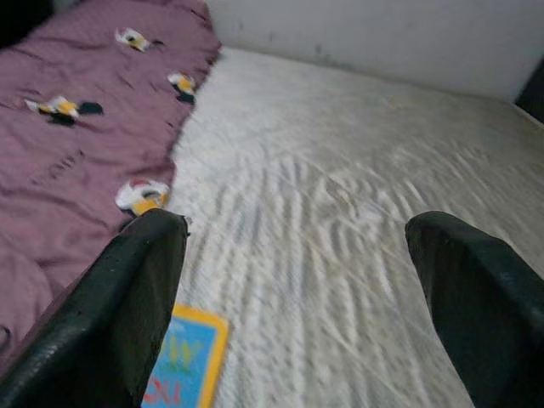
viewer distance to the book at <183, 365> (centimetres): 35
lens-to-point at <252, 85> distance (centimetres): 101
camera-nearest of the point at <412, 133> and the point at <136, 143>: point at <136, 143>
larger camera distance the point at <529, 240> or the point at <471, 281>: point at <529, 240>
